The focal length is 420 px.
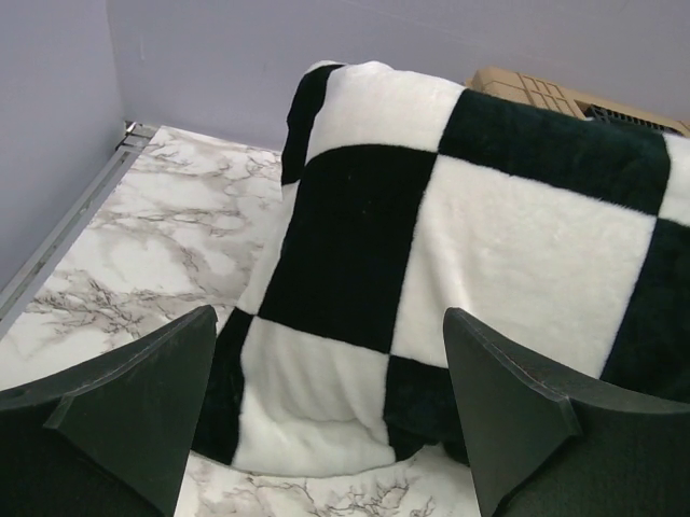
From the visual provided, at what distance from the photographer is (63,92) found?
1.644 ft

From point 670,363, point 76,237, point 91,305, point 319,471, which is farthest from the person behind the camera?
point 76,237

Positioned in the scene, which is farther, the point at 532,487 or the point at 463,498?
the point at 463,498

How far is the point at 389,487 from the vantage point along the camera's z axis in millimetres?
382

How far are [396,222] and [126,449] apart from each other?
0.233m

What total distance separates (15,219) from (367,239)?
1.351ft

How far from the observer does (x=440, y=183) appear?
0.952 feet

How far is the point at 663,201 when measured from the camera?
0.891 ft

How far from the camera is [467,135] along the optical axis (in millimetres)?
288

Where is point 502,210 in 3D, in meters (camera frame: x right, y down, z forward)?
(0.104, -0.036, 0.284)

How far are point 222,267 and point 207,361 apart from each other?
1.248ft

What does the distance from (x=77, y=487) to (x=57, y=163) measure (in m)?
0.565

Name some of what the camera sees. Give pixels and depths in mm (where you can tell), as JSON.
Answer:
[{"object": "toolbox", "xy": [562, 92], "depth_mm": 569}, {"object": "pillowcase", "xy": [431, 248]}]

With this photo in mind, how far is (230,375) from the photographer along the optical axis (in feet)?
1.102

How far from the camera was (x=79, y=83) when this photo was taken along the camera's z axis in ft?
1.738

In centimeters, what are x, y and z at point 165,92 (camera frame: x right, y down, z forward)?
(-28.0, -26.3, 64.1)

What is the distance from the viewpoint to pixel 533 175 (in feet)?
0.925

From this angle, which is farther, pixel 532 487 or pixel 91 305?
pixel 91 305
